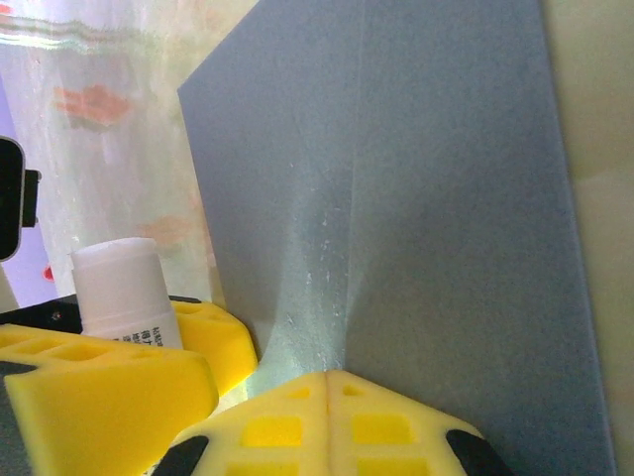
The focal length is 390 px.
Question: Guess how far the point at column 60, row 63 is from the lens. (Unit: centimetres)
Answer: About 25.5 cm

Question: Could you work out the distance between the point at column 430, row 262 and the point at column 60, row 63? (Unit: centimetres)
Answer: About 29.4 cm

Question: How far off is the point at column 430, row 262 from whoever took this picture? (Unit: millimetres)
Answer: About 68 mm

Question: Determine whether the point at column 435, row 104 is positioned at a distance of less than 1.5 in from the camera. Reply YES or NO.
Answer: NO

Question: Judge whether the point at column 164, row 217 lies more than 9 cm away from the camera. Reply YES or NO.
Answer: YES

